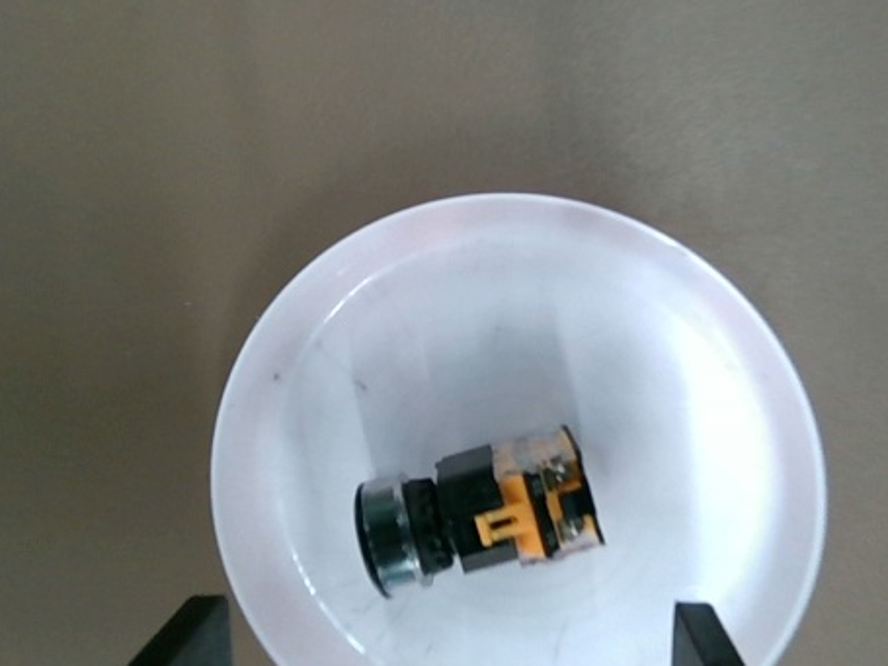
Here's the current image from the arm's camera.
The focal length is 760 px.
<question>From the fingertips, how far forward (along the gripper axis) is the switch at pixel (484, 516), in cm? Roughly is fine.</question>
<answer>5 cm</answer>
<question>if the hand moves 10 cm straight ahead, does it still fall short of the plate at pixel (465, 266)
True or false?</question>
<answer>False</answer>
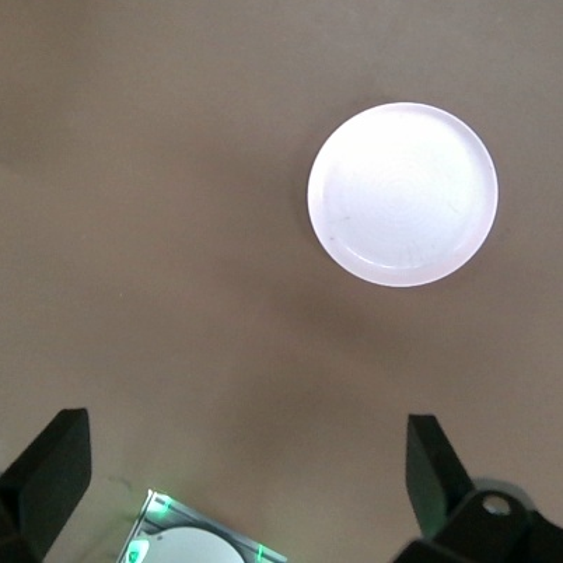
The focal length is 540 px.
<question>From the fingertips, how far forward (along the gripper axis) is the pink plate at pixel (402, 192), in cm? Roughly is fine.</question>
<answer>39 cm</answer>
